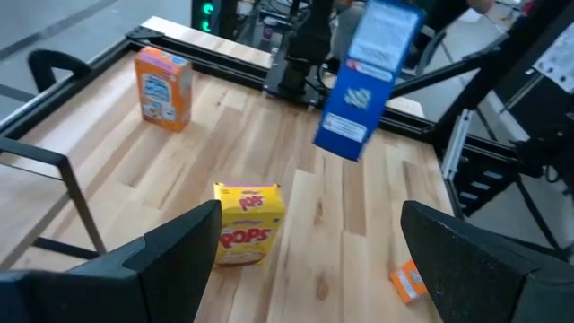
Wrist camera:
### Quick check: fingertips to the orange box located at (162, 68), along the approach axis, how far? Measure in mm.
350

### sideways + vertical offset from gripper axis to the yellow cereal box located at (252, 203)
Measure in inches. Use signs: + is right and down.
[-1.9, 3.3]

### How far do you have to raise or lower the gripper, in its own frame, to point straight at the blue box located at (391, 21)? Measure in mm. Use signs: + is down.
-81

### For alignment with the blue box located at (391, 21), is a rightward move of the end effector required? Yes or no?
Yes

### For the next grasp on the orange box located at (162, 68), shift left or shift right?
left

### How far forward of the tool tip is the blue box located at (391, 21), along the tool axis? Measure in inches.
5.4

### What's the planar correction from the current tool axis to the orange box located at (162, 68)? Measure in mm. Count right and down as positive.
[-197, -42]

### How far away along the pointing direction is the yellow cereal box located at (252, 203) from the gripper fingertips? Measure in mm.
171

